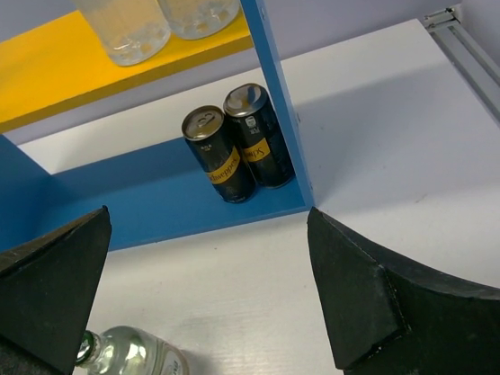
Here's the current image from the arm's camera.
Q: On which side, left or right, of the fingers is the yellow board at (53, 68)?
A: left
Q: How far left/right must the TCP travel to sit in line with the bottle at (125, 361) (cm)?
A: left by 8.0
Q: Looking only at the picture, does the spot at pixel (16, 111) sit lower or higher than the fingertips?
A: higher
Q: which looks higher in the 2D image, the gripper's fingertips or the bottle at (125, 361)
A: the gripper's fingertips
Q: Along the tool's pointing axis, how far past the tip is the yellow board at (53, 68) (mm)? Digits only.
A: 244
